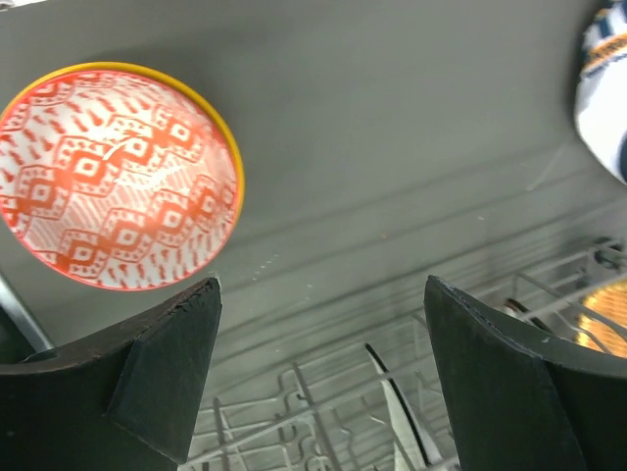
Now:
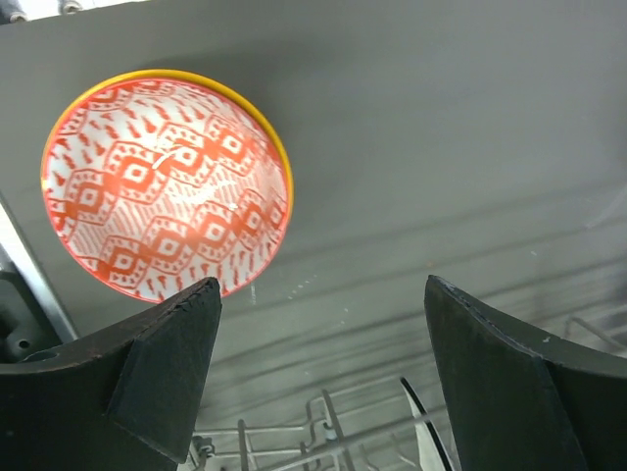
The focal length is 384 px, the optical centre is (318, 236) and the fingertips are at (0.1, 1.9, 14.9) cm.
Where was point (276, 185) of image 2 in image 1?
[225, 167]
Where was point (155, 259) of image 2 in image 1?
[115, 249]
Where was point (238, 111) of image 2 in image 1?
[181, 98]
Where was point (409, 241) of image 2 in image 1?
[363, 215]
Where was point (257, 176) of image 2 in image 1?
[207, 161]
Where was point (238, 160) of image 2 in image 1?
[188, 147]
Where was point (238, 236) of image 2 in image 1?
[195, 221]
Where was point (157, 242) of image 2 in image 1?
[115, 233]
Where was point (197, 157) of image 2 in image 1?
[147, 147]
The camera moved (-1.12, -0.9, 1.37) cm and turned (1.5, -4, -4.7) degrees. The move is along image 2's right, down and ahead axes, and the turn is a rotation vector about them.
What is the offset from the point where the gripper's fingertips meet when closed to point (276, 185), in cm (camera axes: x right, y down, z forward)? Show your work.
In image 1: (225, 167)
Lens distortion: small
With the camera's turn undone = (225, 167) rotated by (-1.5, 4, 4.7) degrees = (259, 172)
Shift in x = 259 - 276 = -17 px
Pixels from centre = 259 - 318 = -59 px
Depth = (focal length · move right - pixels from centre · move ahead) / shift = (384 · (-1.12) - (-59) · 1.37) / (-17) = (-430.08 - (-80.83)) / (-17) = -349.25 / (-17) = 20.5 cm
Right of the camera = (x - centre x) · depth / focal length = (276 - 318) · 20.5 / 384 = -2.2 cm
Down from the camera = (y - centre y) · depth / focal length = (185 - 236) · 20.5 / 384 = -2.7 cm
From the fingertips = (right, down, depth) - fingertips = (-2.2, -2.7, 20.5) - (0.1, 1.9, 14.9) = (-2.3, -4.6, 5.6) cm
Between the fingers? no
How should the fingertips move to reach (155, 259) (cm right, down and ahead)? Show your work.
In image 1: (115, 249)
Lens distortion: small
With the camera's turn undone = (115, 249) rotated by (-1.5, 4, 4.7) degrees = (147, 243)
Shift in y = 243 - 259 = -16 px
Pixels from centre = 243 - 236 = 7 px
Depth = (focal length · move down - pixels from centre · move ahead) / shift = (384 · (-0.9) - 7 · 1.37) / (-16) = (-345.6 - 9.59) / (-16) = -355.19 / (-16) = 22.2 cm
Right of the camera = (x - centre x) · depth / focal length = (155 - 318) · 22.2 / 384 = -9.4 cm
Down from the camera = (y - centre y) · depth / focal length = (259 - 236) · 22.2 / 384 = 1.3 cm
From the fingertips = (right, down, depth) - fingertips = (-9.4, 1.3, 22.2) - (0.1, 1.9, 14.9) = (-9.5, -0.6, 7.3) cm
Between the fingers? no
